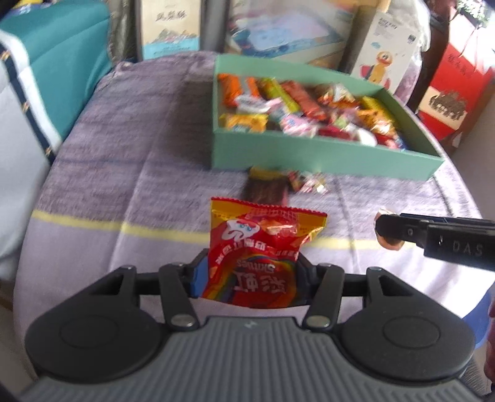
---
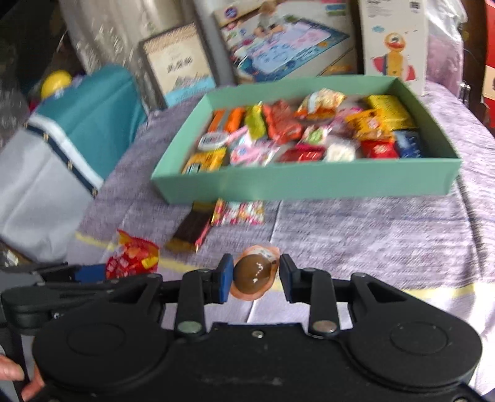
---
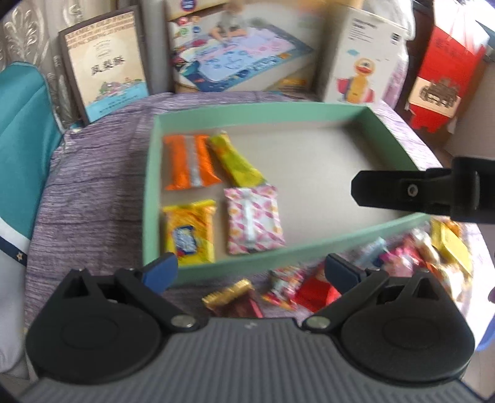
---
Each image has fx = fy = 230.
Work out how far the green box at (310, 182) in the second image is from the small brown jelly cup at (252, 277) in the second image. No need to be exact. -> 14 cm.
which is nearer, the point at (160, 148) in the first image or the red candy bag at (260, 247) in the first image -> The red candy bag at (260, 247) in the first image.
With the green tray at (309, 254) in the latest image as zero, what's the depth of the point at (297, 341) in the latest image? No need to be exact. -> -17 cm.
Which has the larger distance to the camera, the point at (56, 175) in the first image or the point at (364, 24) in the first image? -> The point at (364, 24) in the first image.
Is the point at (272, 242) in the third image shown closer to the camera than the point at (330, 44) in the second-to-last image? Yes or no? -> Yes.
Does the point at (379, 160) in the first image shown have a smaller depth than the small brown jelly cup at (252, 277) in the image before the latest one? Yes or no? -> No.
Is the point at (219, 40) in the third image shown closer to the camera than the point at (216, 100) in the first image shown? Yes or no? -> No.
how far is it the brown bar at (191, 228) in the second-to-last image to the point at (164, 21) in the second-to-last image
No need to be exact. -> 58 cm.
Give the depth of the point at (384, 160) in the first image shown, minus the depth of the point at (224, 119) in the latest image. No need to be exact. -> -7 cm.
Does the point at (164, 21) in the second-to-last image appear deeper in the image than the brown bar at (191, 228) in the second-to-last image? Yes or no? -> Yes.
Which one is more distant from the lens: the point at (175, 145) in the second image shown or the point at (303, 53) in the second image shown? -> The point at (303, 53) in the second image shown.
